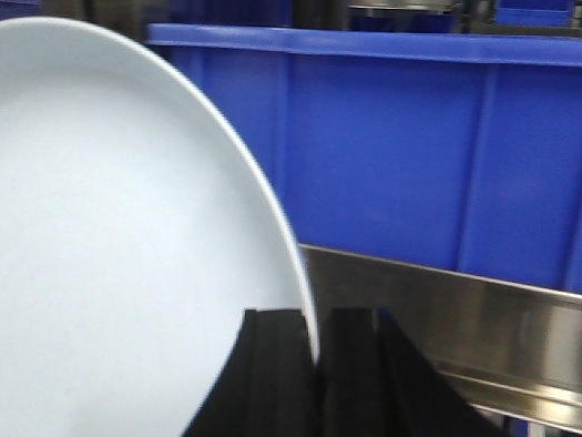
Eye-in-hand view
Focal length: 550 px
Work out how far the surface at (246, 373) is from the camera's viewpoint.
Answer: About 0.094 meters.
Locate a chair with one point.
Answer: I can't answer that: there isn't a chair in the photo.
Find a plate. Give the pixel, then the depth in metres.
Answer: (102, 283), 0.162 meters
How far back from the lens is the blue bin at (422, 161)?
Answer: About 0.339 meters.
